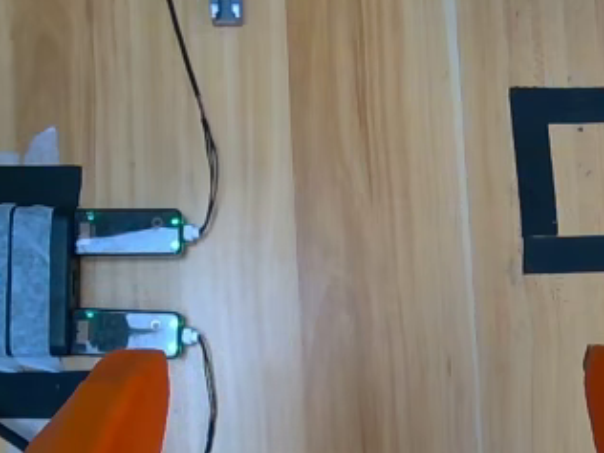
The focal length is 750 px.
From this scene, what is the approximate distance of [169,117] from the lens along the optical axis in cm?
40.7

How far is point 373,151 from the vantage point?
40.4 centimetres

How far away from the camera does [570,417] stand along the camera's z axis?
0.378m

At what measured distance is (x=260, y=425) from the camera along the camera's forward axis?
0.376 m

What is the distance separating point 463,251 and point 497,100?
85mm

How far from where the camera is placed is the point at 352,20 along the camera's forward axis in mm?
418

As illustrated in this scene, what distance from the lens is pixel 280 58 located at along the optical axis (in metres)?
0.413

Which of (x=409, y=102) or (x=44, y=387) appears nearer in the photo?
(x=44, y=387)

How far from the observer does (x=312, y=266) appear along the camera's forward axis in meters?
0.392

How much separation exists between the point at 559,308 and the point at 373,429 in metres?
0.118

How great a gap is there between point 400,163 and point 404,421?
13.6cm

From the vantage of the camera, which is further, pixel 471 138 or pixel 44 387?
pixel 471 138

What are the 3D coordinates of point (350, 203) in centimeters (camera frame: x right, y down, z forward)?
(2.6, -1.1, 39.9)

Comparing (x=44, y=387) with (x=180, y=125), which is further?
(x=180, y=125)

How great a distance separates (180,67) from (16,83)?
85 mm

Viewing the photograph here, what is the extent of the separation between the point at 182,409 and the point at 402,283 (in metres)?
0.131

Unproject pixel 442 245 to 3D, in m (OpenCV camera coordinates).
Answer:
(0.074, 0.010, 0.395)

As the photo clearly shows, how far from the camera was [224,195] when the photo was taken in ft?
1.309

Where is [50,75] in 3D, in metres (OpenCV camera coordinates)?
(-0.129, -0.077, 0.410)

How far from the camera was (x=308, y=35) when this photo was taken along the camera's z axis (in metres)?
0.416

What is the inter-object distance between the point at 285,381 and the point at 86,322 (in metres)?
0.103
